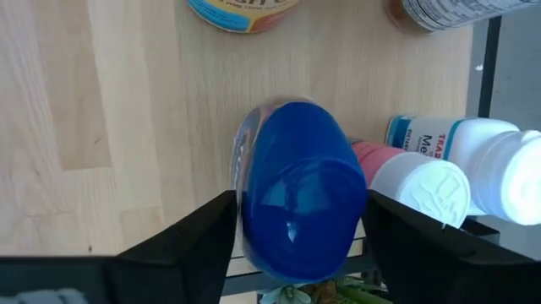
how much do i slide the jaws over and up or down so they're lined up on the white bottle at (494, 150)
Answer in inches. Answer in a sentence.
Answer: Getting the TCP in line with the white bottle at (494, 150) takes 3.3 in right and 0.7 in up.
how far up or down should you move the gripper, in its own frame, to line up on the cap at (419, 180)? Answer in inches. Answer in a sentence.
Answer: From the hand camera's perspective, the cap at (419, 180) is offset from the gripper centerline by 0.2 in up.
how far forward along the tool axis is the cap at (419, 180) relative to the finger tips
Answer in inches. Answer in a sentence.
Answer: The approach-axis offset between the TCP and the cap at (419, 180) is 0.3 in.
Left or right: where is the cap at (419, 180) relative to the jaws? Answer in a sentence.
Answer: With the gripper as reference, the cap at (419, 180) sits to the right.
